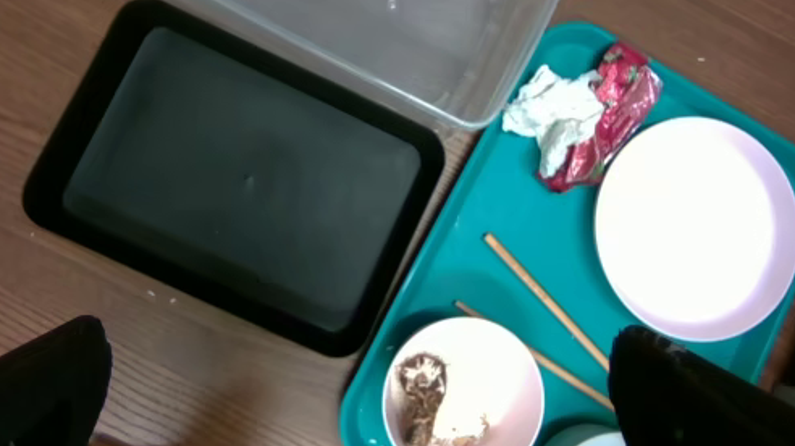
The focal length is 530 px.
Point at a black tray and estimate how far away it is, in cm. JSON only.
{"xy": [225, 173], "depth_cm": 42.0}
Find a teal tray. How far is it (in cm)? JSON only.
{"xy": [501, 202], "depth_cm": 44.2}
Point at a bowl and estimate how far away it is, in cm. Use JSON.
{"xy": [495, 380], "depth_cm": 40.8}
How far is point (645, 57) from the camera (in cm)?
43.7
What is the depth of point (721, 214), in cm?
45.5
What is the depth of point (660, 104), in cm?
46.3
